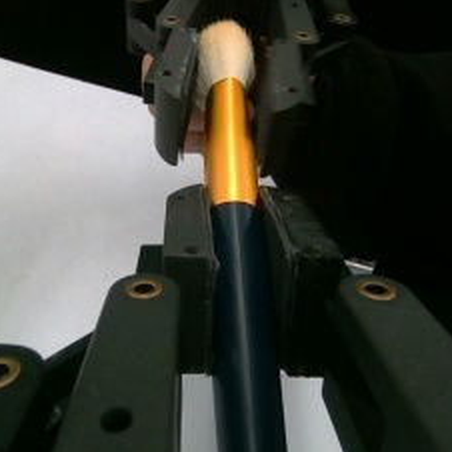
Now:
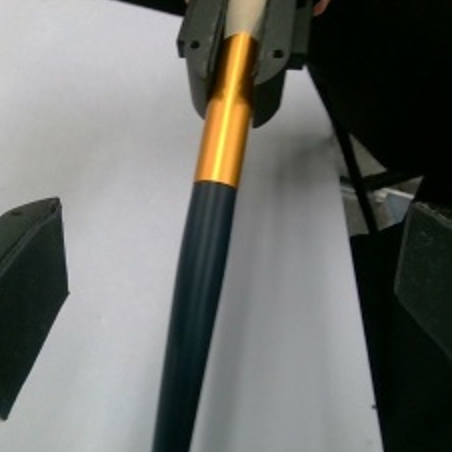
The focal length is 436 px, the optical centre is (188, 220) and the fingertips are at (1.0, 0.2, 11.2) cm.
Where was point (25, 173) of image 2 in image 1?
out of view
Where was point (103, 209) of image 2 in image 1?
[71, 282]
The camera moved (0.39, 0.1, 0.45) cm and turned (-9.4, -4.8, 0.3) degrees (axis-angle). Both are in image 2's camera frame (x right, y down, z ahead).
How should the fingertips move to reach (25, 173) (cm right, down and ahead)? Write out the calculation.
In image 1: out of view, so can't triangulate
Depth ≈ 28.5 cm
Right of the camera = (x − centre x) × depth / focal length = (25 − 188) × 28.5 / 436 = -10.7 cm
Down from the camera = (y − centre y) × depth / focal length = (173 − 220) × 28.5 / 436 = -3.1 cm
From the fingertips = (right, down, depth) − fingertips = (-10.7, -3.1, 28.5) − (1.0, 0.2, 11.2) = (-11.7, -3.3, 17.3) cm
If I closed now, would that point be between the fingertips? no
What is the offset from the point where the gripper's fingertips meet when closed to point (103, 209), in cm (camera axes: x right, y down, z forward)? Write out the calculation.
In image 1: (71, 282)
Lens distortion: small
Without the rotation = (71, 282) rotated by (9.4, 4.8, -0.3) degrees = (111, 210)
Parallax in x = 111 − 103 = 8 px, too small to triangulate
Depth ≈ 27.9 cm
Right of the camera = (x − centre x) × depth / focal length = (103 − 188) × 27.9 / 436 = -5.4 cm
Down from the camera = (y − centre y) × depth / focal length = (209 − 220) × 27.9 / 436 = -0.7 cm
From the fingertips = (right, down, depth) − fingertips = (-5.4, -0.7, 27.9) − (1.0, 0.2, 11.2) = (-6.4, -0.9, 16.7) cm
If I closed now, would that point be between the fingertips? no
